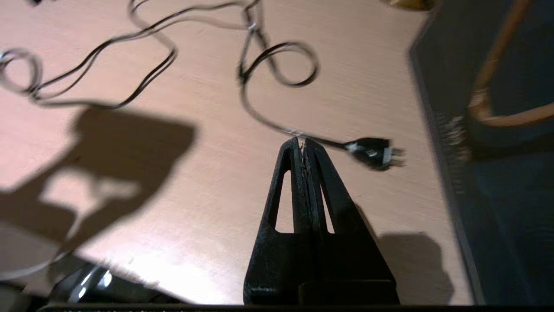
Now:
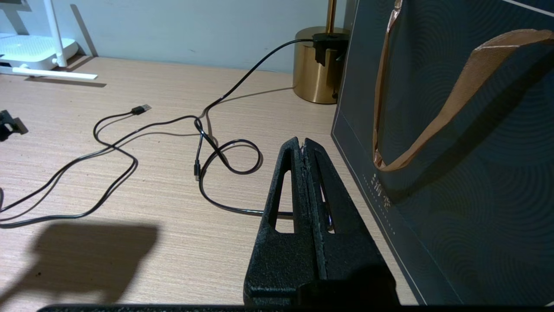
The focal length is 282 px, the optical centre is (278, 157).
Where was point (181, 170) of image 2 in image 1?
[223, 71]
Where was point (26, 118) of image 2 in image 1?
out of view
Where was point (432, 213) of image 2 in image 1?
[531, 189]
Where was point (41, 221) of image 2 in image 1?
[77, 104]
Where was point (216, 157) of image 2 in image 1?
[264, 60]
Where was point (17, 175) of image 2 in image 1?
[53, 49]
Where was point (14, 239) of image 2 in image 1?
[52, 119]
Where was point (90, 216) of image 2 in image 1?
[124, 108]
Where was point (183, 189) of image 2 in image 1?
[222, 94]
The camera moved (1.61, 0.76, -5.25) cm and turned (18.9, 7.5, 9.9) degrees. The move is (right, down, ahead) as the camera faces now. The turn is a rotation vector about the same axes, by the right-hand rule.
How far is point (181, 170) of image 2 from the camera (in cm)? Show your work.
Match in image 1: (223, 71)
Lens distortion: small
Without the rotation = (223, 71) rotated by (-18.9, -7.5, -9.9) degrees = (180, 179)
Disparity in y = 179 − 170 = 9 px, too small to triangulate
Depth by eye ≈ 40.5 cm
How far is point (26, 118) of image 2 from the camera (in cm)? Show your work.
Match in image 1: out of view, so can't triangulate
Depth by eye ≈ 47.9 cm
